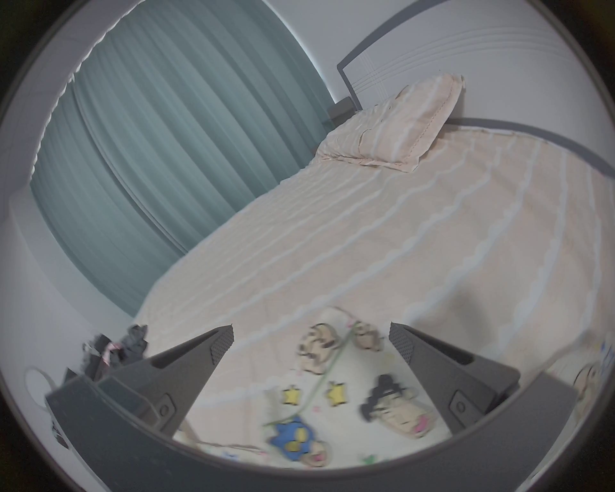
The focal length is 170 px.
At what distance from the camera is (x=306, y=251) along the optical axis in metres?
0.306

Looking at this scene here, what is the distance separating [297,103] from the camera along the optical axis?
101.0 centimetres

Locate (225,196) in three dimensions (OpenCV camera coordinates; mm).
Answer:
(-623, -379, 1168)

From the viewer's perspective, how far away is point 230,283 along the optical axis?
0.372 m

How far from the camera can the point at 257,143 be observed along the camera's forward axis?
1.049 m

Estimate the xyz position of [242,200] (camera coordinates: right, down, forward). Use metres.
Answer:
(-0.502, -0.357, 1.216)

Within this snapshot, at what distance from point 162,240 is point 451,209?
5.808 feet

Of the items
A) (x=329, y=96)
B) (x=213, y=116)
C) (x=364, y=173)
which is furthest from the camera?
(x=329, y=96)

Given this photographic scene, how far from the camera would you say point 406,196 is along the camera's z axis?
0.262m

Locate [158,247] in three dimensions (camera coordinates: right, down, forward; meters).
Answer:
(-1.342, 0.007, 1.188)

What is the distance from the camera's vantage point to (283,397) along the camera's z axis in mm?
137

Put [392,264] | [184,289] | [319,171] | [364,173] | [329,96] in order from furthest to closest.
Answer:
[329,96], [319,171], [184,289], [364,173], [392,264]

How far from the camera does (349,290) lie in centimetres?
19.9

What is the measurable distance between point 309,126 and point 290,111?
7.34 inches

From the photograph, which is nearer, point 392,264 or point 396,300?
point 396,300

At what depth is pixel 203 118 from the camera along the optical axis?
85.2 centimetres

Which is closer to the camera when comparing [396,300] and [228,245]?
[396,300]

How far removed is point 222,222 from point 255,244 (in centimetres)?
98.4

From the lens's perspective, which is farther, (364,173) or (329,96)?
(329,96)

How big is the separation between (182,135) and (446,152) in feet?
4.792

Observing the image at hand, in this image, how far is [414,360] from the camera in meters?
0.060

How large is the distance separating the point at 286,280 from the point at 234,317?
0.392ft

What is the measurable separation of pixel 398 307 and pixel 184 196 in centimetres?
146.2
